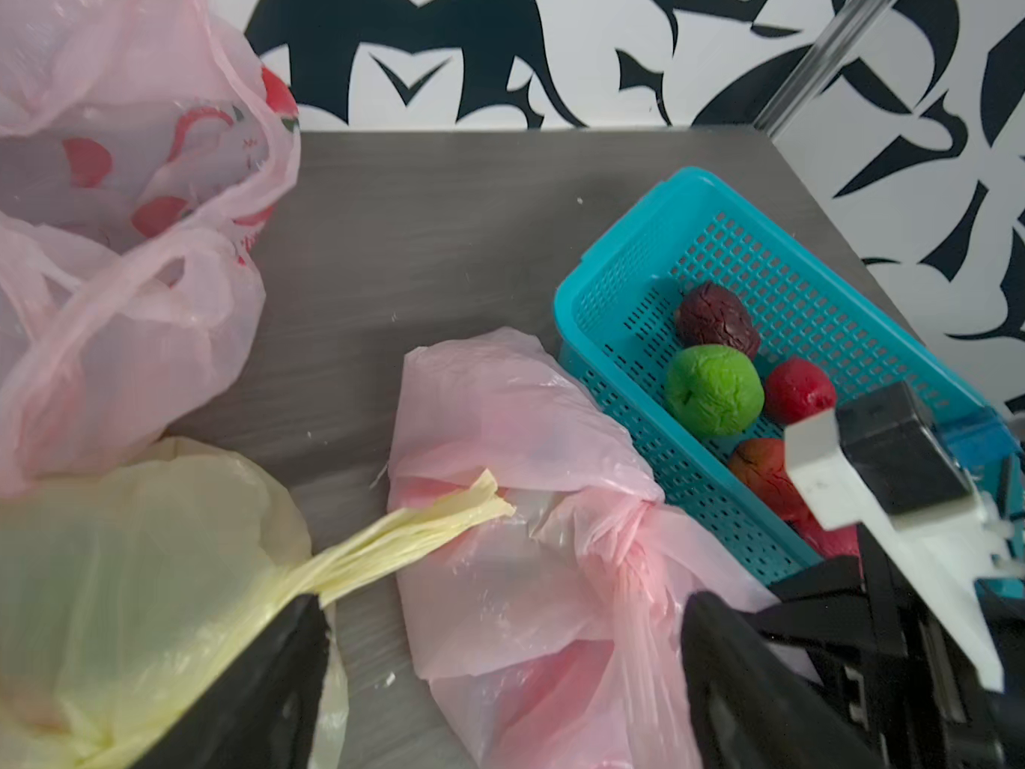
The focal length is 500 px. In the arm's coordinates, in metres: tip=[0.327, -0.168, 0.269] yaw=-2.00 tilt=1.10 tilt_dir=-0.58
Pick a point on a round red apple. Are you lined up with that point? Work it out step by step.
Round red apple: pixel (798, 386)
Where the gripper would land if lowered vertically: (369, 688)
Offset right in the image ≈ 0.342 m
Offset up in the image ≈ 0.212 m
Image right, in the arm's axes = (cos(yaw), sin(yaw)) = (cos(-2.00), sin(-2.00)) = (-0.416, -0.909)
Image up, in the arm's axes = (-sin(yaw), cos(yaw)) = (0.909, -0.416)
Move = offset right × image right + offset up × image up = 0.342 × (-0.416, -0.909) + 0.212 × (0.909, -0.416) = (0.050, -0.399) m
Target = tip + move = (0.327, -0.168) + (0.050, -0.399) = (0.377, -0.567) m
Length of the move = √(0.050² + (-0.399)²) = 0.402 m
Lined up (within 0.02 m)? 0.402 ≥ 0.02, so no
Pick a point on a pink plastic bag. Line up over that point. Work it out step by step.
Pink plastic bag: pixel (543, 605)
Where the gripper would land if lowered vertically: (369, 688)
Offset right in the image ≈ 0.071 m
Offset up in the image ≈ 0.029 m
Image right, in the arm's axes = (cos(yaw), sin(yaw)) = (cos(-2.00), sin(-2.00)) = (-0.416, -0.909)
Image up, in the arm's axes = (-sin(yaw), cos(yaw)) = (0.909, -0.416)
Move = offset right × image right + offset up × image up = 0.071 × (-0.416, -0.909) + 0.029 × (0.909, -0.416) = (-0.003, -0.077) m
Target = tip + move = (0.327, -0.168) + (-0.003, -0.077) = (0.324, -0.245) m
Length of the move = √((-0.003)² + (-0.077)²) = 0.077 m
Lined up before moving (within 0.02 m)? 0.077 ≥ 0.02, so no
